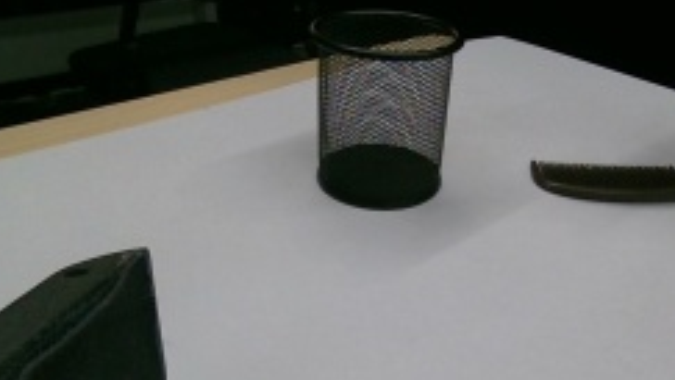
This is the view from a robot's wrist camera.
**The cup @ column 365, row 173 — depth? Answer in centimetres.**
About 36.6 centimetres from the camera.

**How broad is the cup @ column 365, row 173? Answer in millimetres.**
75 millimetres, roughly.

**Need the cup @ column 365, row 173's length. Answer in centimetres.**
My estimate is 12.7 centimetres.

